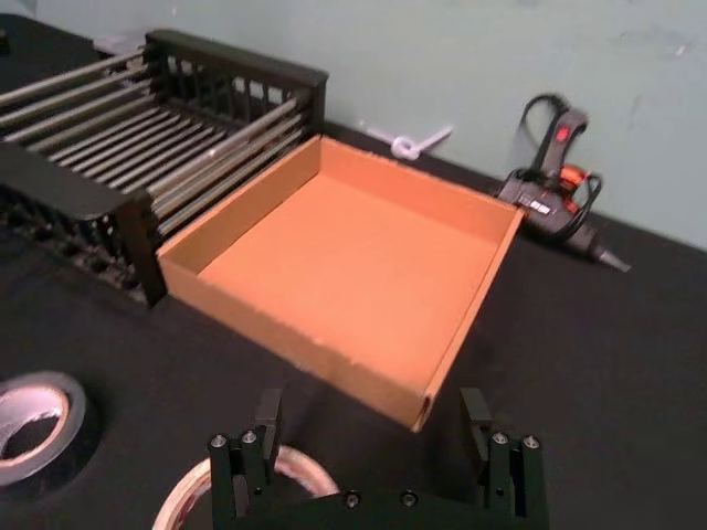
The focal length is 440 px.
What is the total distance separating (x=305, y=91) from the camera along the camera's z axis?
15.15 inches

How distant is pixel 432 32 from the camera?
40.3 centimetres

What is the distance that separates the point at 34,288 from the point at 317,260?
203mm

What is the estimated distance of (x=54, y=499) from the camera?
8.36 inches

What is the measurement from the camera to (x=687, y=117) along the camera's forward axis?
1.117 ft

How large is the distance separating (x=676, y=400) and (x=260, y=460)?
27.3cm

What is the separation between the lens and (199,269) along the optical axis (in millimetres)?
325

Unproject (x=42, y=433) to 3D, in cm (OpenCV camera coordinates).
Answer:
(-17.0, 8.8, 23.3)

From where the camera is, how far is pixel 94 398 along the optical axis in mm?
251

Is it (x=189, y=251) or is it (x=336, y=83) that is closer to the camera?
(x=189, y=251)

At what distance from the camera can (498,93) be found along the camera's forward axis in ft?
1.32

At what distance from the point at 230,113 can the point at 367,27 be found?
0.17m

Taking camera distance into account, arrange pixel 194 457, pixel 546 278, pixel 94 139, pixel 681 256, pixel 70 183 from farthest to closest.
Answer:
pixel 94 139, pixel 681 256, pixel 546 278, pixel 70 183, pixel 194 457

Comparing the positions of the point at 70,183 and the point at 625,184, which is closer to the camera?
the point at 70,183

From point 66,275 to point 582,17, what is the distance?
17.32 inches

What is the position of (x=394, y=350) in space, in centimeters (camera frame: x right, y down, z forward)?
(2.6, 5.3, 29.0)

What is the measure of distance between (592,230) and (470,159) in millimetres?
151

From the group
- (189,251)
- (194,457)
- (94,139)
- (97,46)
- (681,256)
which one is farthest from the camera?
(97,46)

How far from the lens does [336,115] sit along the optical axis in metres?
0.52

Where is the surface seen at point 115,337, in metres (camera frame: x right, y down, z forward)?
(-0.157, 0.043, 0.282)

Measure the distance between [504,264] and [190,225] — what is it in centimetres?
24.7

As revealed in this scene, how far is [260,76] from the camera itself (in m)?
0.41
